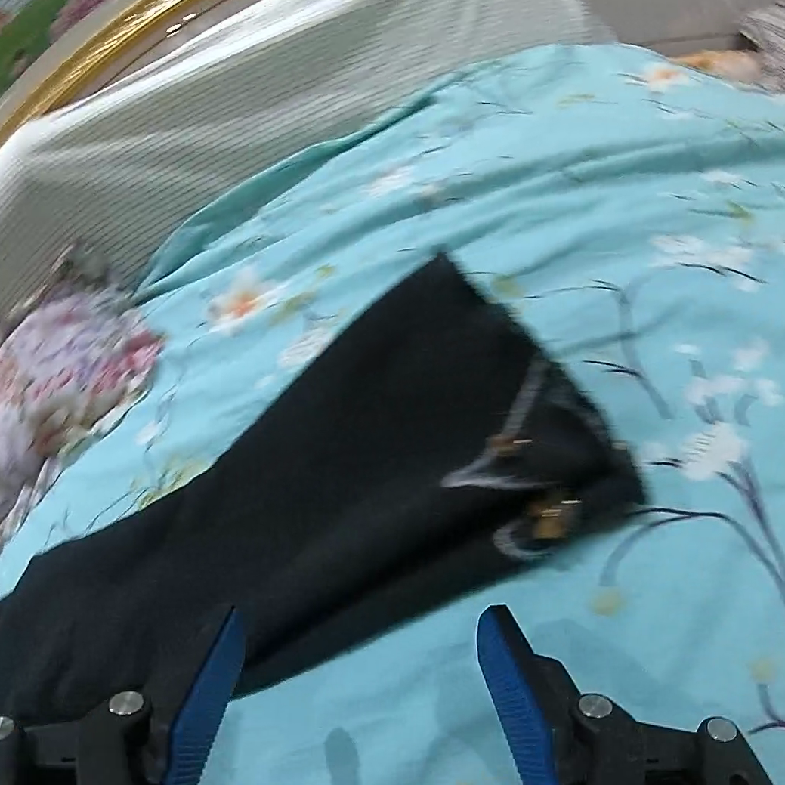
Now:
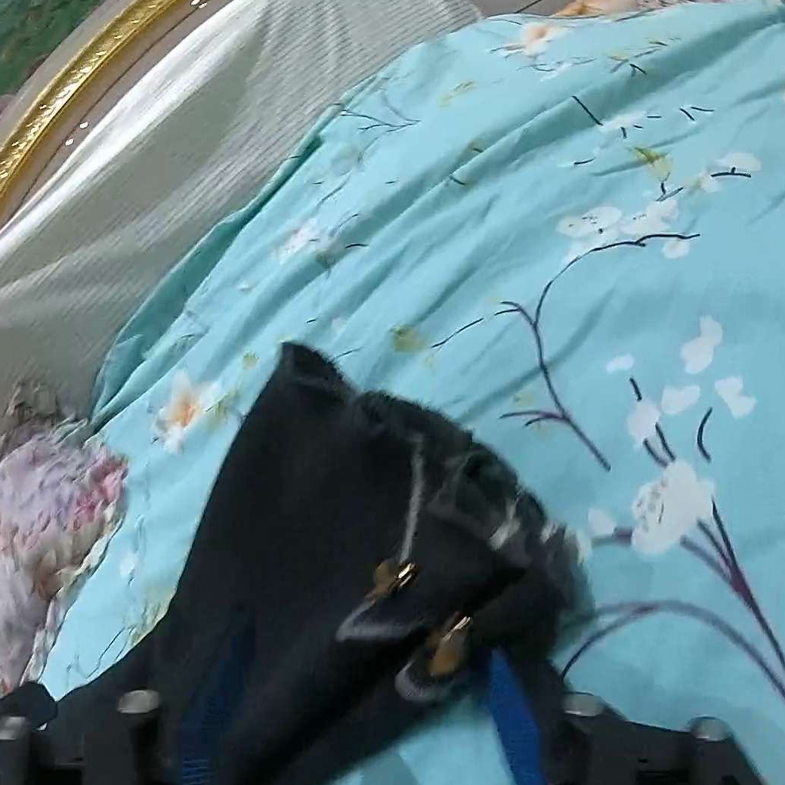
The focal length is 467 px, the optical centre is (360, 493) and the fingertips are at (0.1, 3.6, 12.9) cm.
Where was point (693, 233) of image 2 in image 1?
[762, 279]
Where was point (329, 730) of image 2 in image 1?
[418, 572]
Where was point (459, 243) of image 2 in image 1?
[562, 226]
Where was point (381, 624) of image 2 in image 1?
[495, 478]
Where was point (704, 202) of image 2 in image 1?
[774, 259]
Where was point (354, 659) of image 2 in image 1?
[463, 504]
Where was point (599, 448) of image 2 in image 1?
[665, 401]
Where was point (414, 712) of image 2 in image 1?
[507, 565]
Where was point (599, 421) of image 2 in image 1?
[666, 383]
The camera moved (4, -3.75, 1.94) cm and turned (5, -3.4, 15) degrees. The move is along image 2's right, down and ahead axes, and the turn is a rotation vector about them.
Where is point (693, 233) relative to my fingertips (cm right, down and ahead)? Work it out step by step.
In image 1: (762, 279)
Lens distortion: too large to triangulate
Depth ≈ 11.1 cm
Right of the camera ≈ 11.6 cm
Down from the camera ≈ -9.0 cm
From the fingertips = (right, down, depth) - fingertips = (11.6, -9.0, 11.1) - (0.1, 3.6, 12.9) = (11.5, -12.6, -1.8) cm
If I closed now, would that point be between the fingertips? no
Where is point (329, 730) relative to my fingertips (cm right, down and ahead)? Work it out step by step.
In image 1: (418, 572)
Lens distortion: too large to triangulate
Depth ≈ 12.7 cm
Right of the camera ≈ -0.9 cm
Down from the camera ≈ 7.1 cm
From the fingertips = (right, down, depth) - fingertips = (-0.9, 7.1, 12.7) - (0.1, 3.6, 12.9) = (-1.0, 3.5, -0.2) cm
If I closed now, would that point be between the fingertips? no
